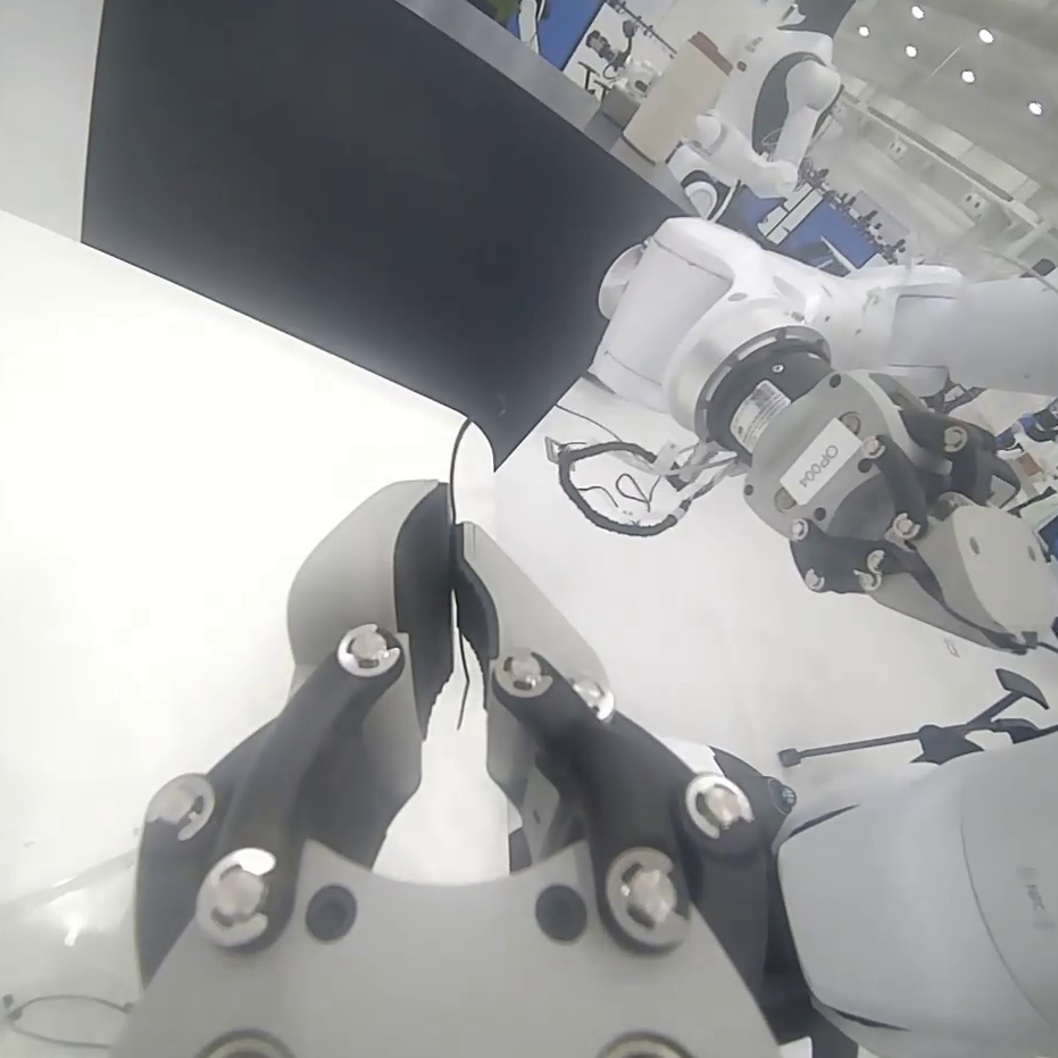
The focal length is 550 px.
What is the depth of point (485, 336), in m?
0.850
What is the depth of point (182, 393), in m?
0.445
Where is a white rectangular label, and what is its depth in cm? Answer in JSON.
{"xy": [838, 442], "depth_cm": 22.0}
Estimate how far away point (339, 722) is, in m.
0.081
